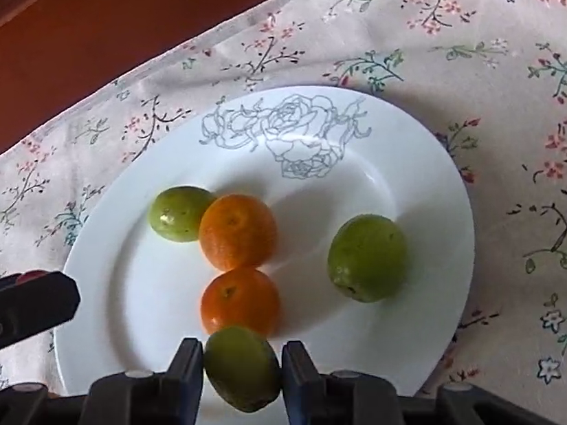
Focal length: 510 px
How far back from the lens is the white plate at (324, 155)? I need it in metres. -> 0.25 metres.
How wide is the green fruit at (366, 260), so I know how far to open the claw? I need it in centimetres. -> Probably around 3 centimetres.
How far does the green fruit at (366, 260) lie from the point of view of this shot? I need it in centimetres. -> Roughly 18 centimetres from the viewpoint.
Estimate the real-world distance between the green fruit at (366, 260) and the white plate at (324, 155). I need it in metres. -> Roughly 0.08 metres.
